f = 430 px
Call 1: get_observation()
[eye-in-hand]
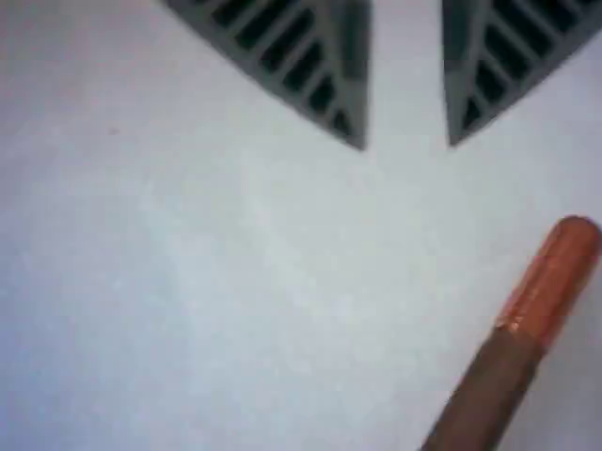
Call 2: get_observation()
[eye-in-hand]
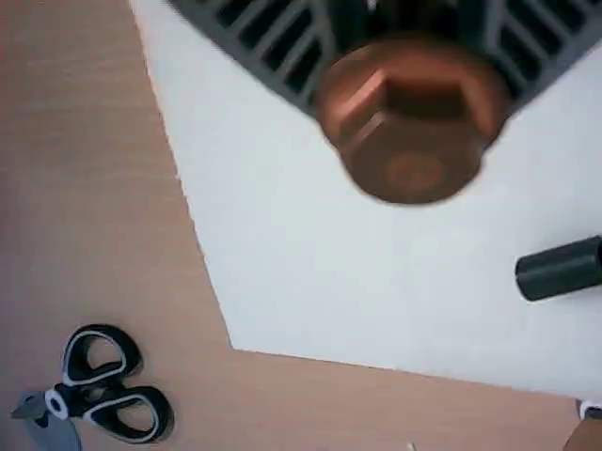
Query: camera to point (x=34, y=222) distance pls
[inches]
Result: ~10.3 inches
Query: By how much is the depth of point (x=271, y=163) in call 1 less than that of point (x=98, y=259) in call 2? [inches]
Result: 3.7 inches
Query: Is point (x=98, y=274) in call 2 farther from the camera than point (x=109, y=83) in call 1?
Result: yes
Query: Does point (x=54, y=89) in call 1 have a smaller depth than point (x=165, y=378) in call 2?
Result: yes
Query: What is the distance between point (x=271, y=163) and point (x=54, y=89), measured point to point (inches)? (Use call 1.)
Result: ~3.1 inches
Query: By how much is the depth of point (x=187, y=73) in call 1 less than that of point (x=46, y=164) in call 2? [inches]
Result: 4.5 inches
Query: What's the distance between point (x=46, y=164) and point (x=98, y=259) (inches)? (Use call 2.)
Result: ~2.6 inches
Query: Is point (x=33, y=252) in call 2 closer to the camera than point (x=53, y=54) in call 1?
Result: no
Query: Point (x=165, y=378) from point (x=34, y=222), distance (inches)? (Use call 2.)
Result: ~4.9 inches
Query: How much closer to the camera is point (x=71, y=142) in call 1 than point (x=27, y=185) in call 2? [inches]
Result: 4.1 inches
